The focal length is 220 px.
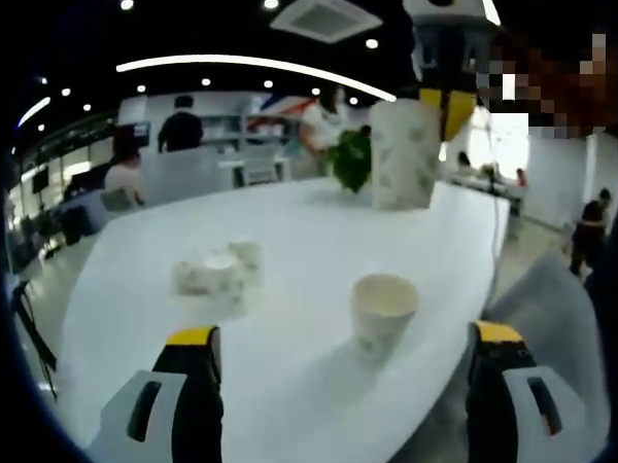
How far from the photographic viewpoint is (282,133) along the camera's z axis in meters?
5.407

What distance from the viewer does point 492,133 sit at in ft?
11.080

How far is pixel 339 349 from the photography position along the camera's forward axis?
249 mm

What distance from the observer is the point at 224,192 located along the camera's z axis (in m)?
1.111

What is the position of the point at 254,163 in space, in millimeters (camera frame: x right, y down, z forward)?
(-774, -950, 2918)

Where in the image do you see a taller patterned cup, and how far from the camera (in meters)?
[404,151], 0.145 meters

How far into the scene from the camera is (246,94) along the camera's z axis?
14.995 ft

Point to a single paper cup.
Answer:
(383, 309)

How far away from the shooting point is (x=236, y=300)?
0.969 ft

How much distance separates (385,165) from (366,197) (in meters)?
0.754

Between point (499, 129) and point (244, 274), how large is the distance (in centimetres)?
581.4

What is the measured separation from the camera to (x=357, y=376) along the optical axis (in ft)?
0.682

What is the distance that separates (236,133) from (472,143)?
5.739m

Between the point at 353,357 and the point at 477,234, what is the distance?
65.5 cm

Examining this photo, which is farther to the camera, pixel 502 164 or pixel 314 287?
pixel 502 164

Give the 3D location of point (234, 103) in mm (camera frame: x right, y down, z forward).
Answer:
(-1922, -3098, 4499)

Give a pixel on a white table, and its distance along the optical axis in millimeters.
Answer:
[294, 239], 562 millimeters

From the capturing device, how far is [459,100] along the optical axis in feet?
0.395

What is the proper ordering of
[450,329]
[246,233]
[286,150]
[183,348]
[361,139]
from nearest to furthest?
[183,348]
[450,329]
[246,233]
[361,139]
[286,150]

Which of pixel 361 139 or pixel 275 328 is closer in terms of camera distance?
pixel 275 328
